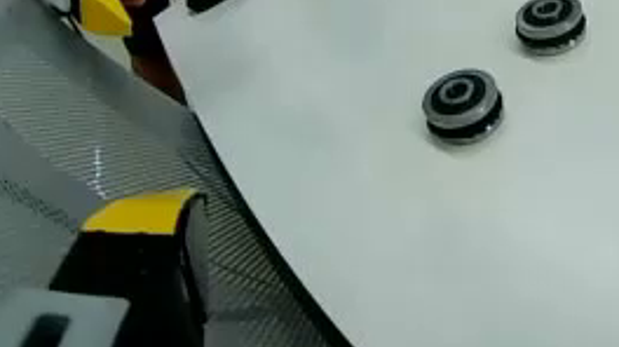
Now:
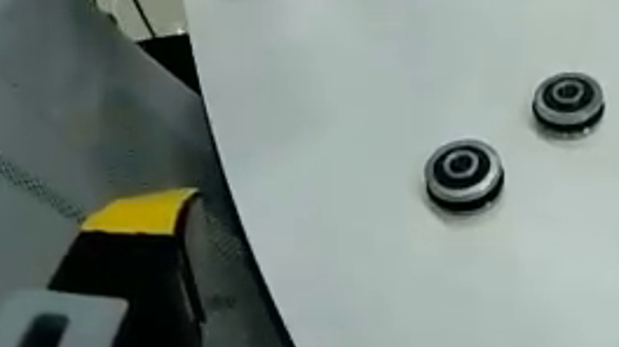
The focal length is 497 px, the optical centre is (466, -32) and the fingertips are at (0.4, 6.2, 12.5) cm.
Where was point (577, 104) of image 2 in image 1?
[558, 17]
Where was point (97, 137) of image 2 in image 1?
[89, 146]
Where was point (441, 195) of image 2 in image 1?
[441, 124]
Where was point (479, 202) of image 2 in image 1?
[479, 126]
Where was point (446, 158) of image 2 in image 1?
[442, 88]
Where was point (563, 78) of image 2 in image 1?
out of view
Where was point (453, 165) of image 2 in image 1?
[449, 93]
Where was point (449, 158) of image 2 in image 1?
[444, 88]
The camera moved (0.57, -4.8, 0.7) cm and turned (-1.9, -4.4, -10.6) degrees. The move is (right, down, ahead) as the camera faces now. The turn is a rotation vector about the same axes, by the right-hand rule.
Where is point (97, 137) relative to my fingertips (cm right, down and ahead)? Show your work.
In image 1: (89, 146)
Lens distortion: too large to triangulate
Estimated depth ≈ 23.1 cm
Right of the camera ≈ -22.8 cm
Down from the camera ≈ 10.4 cm
Offset = (right, down, depth) - fingertips = (-22.8, 10.4, 23.1) - (0.4, 6.2, 12.5) = (-23.2, 4.2, 10.6) cm
If I closed now, would that point be between the fingertips? no
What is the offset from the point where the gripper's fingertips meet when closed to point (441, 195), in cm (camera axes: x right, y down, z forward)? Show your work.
In image 1: (441, 124)
Lens distortion: too large to triangulate
Estimated depth ≈ 24.0 cm
Right of the camera ≈ -1.3 cm
Down from the camera ≈ 11.9 cm
Offset = (right, down, depth) - fingertips = (-1.3, 11.9, 24.0) - (0.4, 6.2, 12.5) = (-1.7, 5.7, 11.5) cm
If I closed now, would that point be between the fingertips? no
